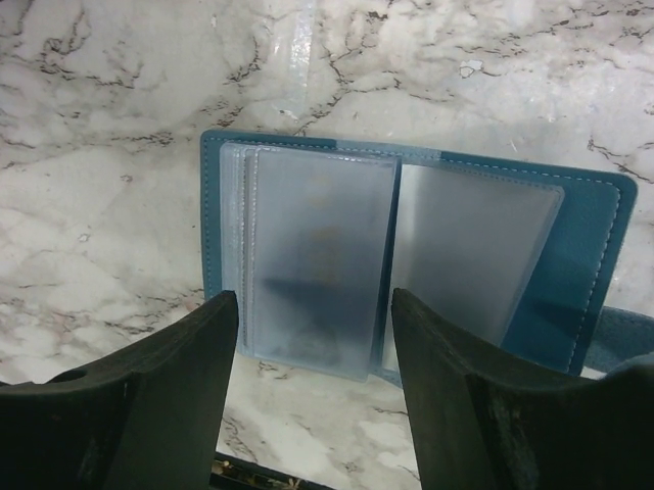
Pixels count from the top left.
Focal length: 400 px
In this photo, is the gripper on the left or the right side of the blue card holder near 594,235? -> Left
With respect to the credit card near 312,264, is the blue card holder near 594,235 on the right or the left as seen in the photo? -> Right
